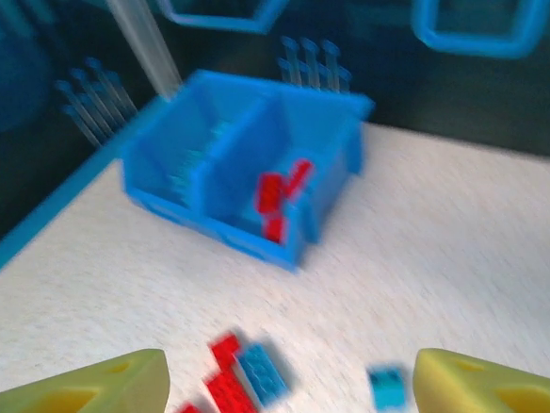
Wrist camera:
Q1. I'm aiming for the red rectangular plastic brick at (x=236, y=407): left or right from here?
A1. left

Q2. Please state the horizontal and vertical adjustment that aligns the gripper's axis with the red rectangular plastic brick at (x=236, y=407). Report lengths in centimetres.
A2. left by 5.2 cm; down by 26.3 cm

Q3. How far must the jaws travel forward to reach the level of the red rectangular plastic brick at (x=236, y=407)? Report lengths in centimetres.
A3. 19.3 cm

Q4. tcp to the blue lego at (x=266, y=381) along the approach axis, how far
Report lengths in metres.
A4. 0.211 m

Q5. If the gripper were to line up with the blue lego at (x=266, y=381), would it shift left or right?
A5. left

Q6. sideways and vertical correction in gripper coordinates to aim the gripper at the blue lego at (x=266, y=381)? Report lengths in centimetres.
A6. left by 2.2 cm; down by 24.5 cm

